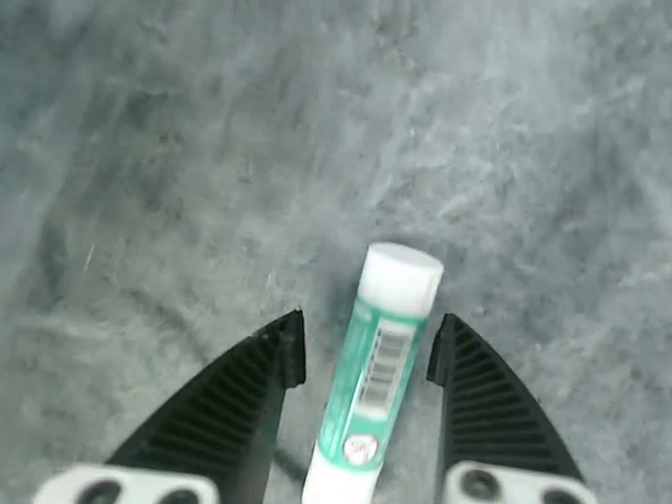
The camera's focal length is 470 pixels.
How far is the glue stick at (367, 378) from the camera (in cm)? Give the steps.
Actual span ≈ 1.9 cm
Endpoints: (337, 370), (404, 389)
Apparent span = √((404 − 337)² + (389 − 370)²) = 70 px
Depth = focal length × actual span / apparent span = 470 × 1.9 / 70 = 12.8 cm
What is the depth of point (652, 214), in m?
0.129
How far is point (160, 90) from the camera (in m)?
0.118
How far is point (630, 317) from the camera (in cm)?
13.7
